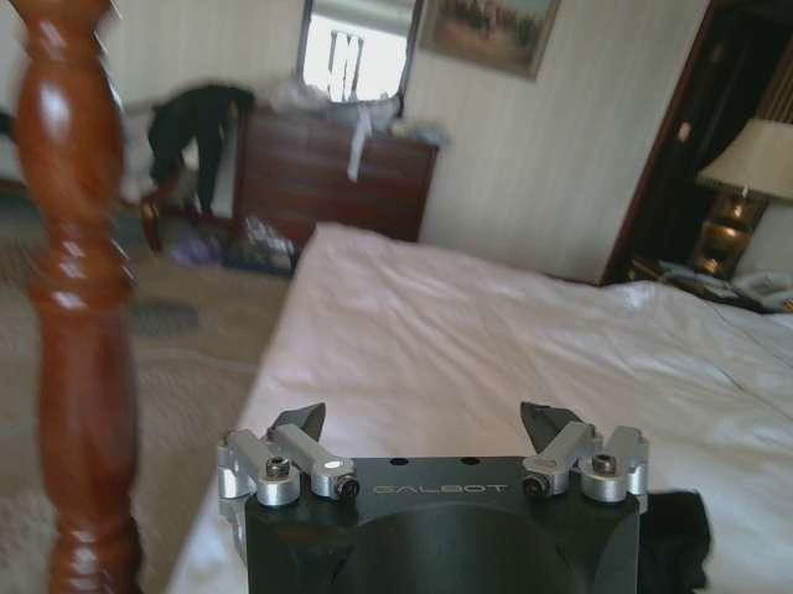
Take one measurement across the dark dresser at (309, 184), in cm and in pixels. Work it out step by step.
Real size ~ 113.7 cm
Edges: (237, 168), (422, 209)
Size in the image = sqrt((422 - 237)**2 + (209 - 168)**2) = 189 px
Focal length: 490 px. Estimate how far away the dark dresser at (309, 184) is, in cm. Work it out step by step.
Distance from the camera = focal length * real size / size in the image = 490 * 113.7 / 189 = 294.8 cm
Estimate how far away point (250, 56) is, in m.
3.062
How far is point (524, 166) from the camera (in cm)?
346.9
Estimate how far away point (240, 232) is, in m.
2.942
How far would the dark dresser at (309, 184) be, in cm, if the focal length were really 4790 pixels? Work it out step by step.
Distance from the camera = focal length * real size / size in the image = 4790 * 113.7 / 189 = 2881.6 cm
